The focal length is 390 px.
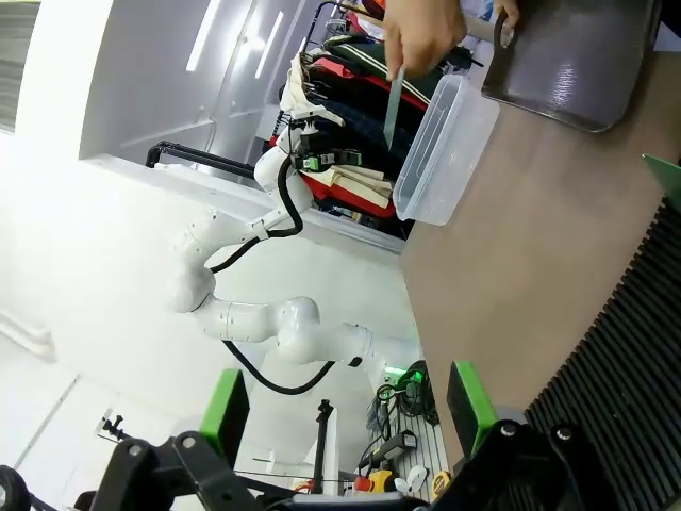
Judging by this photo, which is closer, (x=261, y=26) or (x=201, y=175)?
(x=201, y=175)

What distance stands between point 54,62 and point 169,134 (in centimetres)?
143.5

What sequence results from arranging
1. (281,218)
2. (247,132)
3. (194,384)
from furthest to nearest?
(247,132), (194,384), (281,218)

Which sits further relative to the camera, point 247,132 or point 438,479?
point 247,132

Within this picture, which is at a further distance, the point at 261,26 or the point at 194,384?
the point at 261,26

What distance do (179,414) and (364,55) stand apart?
2.809m

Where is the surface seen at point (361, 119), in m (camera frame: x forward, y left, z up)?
(1.796, -0.098, 0.713)

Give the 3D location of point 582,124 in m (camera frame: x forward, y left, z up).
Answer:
(0.380, -0.293, 0.171)

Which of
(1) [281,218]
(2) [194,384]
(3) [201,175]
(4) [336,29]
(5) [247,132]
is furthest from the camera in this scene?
(5) [247,132]

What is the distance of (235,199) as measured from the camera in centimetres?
215.8

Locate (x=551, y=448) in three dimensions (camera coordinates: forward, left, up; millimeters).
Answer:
(83, -56, -49)

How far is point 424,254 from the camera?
2.954 feet

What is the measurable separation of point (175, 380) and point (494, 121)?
8.707ft

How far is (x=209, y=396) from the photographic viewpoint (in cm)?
259.6

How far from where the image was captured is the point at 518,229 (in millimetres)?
516

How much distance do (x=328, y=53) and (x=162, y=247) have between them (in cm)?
142.2

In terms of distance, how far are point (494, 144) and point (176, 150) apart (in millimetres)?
2044

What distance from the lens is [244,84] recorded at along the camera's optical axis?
445.3 cm

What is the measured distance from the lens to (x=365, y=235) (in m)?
2.343

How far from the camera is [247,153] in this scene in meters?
5.904

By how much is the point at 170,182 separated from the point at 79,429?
6.539 feet

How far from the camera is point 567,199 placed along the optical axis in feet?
1.358

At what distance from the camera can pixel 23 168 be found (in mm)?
1871
